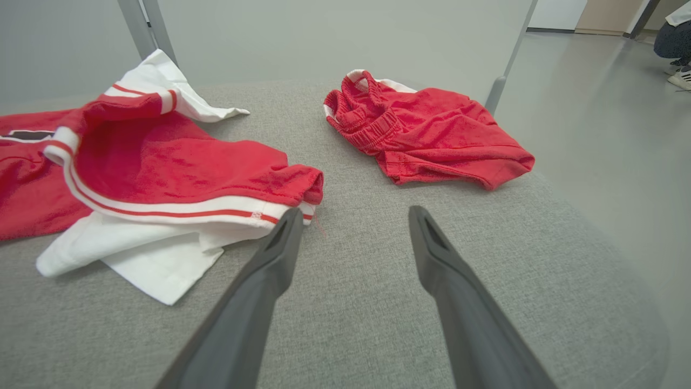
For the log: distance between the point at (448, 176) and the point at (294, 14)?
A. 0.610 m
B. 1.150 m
A

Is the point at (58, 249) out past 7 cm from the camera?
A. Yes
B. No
A

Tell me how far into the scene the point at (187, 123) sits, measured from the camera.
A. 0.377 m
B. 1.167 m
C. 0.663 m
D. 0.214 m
D

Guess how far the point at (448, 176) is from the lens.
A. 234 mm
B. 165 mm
A

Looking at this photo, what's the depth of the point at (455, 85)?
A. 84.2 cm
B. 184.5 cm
A

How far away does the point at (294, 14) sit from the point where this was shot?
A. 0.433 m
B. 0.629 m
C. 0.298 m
B

